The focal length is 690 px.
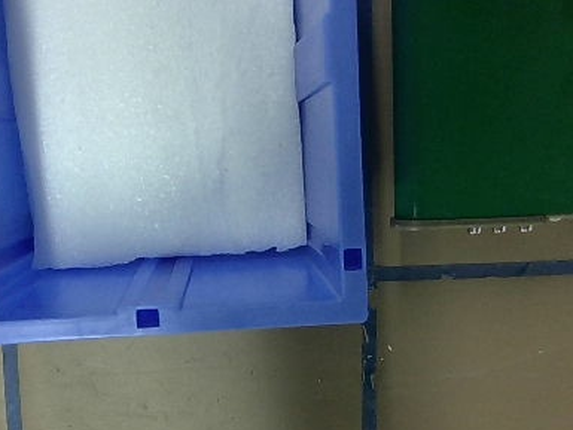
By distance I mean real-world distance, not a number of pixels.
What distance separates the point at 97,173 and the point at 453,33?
8.41 inches

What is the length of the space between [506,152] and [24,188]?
27.9cm

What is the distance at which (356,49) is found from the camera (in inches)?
12.09

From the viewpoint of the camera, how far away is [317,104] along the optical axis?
0.35m

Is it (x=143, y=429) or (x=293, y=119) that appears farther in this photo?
(x=143, y=429)

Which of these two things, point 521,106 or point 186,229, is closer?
point 521,106

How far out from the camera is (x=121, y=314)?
0.31 meters

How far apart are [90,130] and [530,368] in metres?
0.33

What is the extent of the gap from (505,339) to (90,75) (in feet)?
1.04

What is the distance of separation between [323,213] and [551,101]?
0.454 feet

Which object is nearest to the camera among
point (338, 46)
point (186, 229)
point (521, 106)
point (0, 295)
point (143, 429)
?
point (338, 46)

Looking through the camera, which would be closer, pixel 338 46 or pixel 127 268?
pixel 338 46

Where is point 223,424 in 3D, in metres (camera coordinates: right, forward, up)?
(-0.042, 0.461, -0.142)

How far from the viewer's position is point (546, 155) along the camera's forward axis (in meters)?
0.39

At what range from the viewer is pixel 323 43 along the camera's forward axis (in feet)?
1.02

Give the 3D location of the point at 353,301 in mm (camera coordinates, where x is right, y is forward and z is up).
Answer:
(30, 317, -39)

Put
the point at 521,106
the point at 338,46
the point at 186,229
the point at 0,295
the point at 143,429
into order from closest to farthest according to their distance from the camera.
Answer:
the point at 338,46
the point at 0,295
the point at 521,106
the point at 186,229
the point at 143,429

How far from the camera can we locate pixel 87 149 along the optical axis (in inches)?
15.85

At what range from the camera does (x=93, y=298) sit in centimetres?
33.8

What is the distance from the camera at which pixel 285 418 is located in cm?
46.4

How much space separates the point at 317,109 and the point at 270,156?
7.2 centimetres

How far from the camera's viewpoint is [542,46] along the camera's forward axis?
1.257ft

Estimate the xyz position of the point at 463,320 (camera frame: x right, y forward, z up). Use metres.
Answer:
(0.117, 0.468, -0.070)
